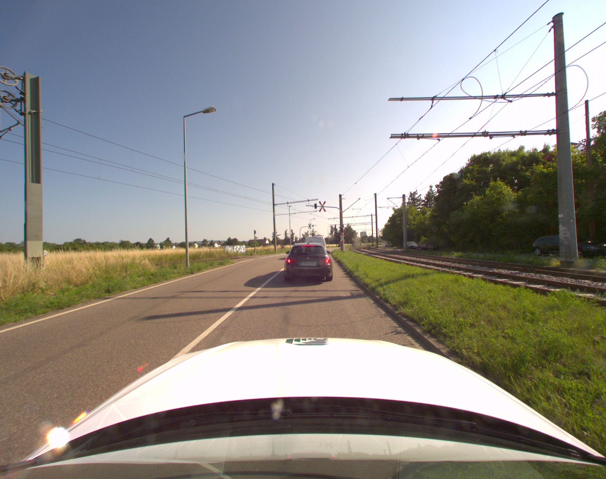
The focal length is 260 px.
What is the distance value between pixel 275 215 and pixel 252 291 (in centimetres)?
3262

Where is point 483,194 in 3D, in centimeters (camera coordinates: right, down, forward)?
(2108, -518, 3016)

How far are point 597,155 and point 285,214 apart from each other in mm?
31317

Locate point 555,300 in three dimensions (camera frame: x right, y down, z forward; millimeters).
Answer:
(4127, 979, 4216)

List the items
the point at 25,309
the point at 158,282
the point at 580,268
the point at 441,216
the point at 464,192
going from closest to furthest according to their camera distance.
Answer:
the point at 25,309
the point at 158,282
the point at 580,268
the point at 464,192
the point at 441,216

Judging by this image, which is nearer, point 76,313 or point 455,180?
point 76,313

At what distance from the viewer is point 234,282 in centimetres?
964

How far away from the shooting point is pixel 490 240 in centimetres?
2641

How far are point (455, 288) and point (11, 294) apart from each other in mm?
10600

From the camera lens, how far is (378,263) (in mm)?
12449

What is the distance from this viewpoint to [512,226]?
23429 mm

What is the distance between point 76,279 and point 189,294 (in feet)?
13.8

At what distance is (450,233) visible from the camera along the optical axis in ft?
110

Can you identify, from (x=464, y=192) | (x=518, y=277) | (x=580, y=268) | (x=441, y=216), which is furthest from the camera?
(x=441, y=216)

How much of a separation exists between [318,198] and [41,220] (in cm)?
2409

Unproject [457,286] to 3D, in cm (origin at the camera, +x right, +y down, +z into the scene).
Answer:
(339, 102, 566)

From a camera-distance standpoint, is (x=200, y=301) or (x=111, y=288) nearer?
(x=200, y=301)

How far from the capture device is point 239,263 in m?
18.6

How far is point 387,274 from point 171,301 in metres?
6.54

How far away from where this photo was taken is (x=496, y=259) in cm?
1563

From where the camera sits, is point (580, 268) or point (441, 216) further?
point (441, 216)

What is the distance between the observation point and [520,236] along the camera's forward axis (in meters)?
22.7

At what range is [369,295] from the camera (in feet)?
23.1
